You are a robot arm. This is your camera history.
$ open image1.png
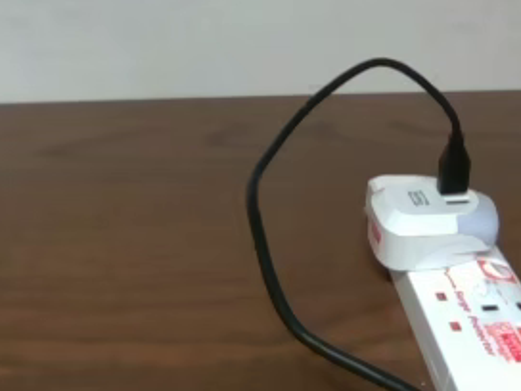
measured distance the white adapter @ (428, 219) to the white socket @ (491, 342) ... 7.7 centimetres
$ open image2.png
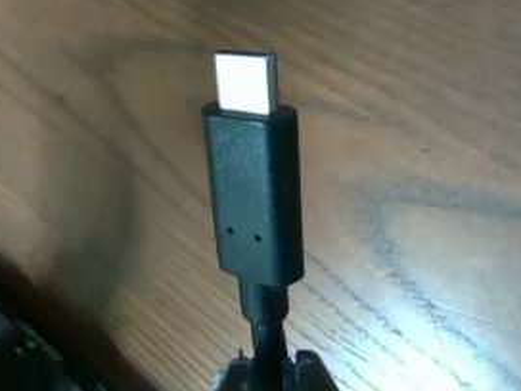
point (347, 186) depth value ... 30.1 centimetres
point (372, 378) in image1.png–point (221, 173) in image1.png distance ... 23.7 centimetres
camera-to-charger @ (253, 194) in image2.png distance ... 9.0 centimetres
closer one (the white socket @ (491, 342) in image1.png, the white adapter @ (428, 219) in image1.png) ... the white socket
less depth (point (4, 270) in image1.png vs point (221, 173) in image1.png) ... point (4, 270) in image1.png
